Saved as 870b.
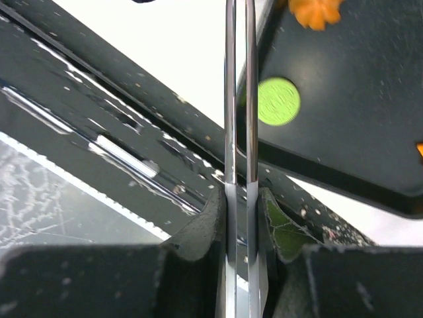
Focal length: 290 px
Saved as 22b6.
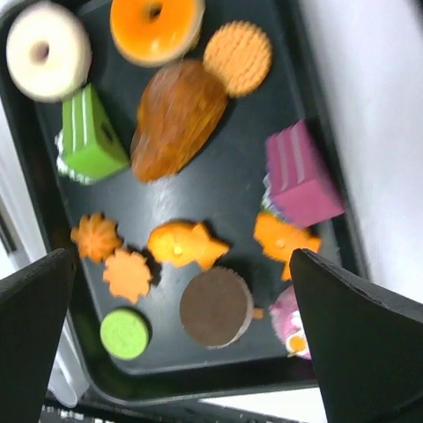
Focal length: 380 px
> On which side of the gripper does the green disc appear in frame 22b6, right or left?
left
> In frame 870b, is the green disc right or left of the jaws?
right
